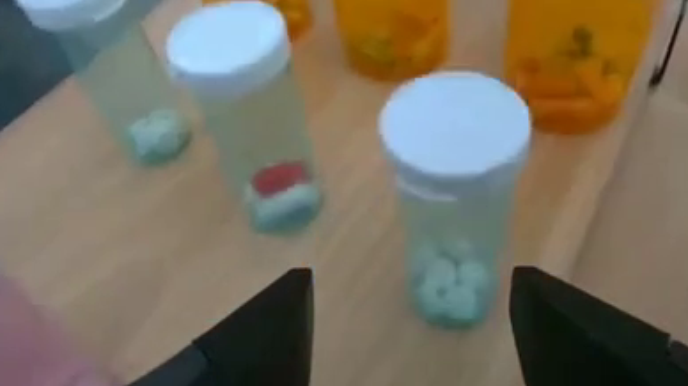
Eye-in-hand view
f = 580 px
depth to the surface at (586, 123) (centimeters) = 17.2
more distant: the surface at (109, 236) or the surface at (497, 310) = surface at (109, 236)
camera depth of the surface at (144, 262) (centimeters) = 16.9
